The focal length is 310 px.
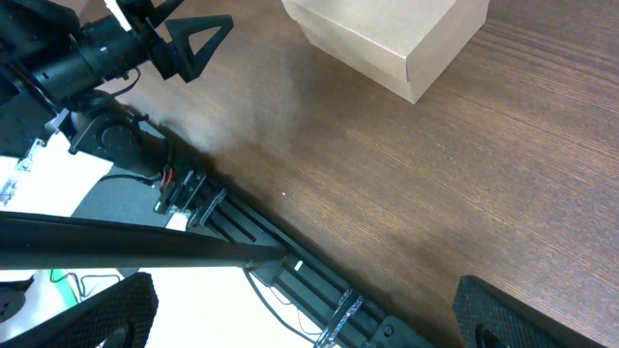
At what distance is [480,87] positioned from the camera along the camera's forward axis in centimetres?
36.8

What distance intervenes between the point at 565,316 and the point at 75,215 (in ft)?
2.390

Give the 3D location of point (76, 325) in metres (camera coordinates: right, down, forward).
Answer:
(-0.047, 0.031, 0.064)

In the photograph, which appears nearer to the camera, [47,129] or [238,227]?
[47,129]

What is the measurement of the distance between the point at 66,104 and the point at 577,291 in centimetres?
53.9

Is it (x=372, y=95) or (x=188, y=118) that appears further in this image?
(x=188, y=118)

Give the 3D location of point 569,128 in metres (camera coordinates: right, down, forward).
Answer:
(0.273, -0.047, 0.323)

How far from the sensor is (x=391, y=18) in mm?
317

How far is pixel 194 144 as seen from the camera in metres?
0.515

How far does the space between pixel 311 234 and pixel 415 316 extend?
0.148 meters

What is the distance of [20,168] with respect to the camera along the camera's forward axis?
0.337 m

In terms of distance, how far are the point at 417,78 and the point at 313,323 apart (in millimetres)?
297

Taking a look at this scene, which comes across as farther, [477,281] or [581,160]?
[581,160]

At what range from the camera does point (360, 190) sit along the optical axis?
0.390 metres

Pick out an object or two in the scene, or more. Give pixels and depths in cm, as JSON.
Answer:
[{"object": "container", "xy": [387, 35], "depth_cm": 31.2}, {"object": "black rail", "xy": [290, 257], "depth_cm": 38.0}]

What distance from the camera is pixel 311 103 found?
450mm

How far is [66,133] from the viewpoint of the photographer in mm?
368

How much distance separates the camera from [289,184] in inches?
16.93
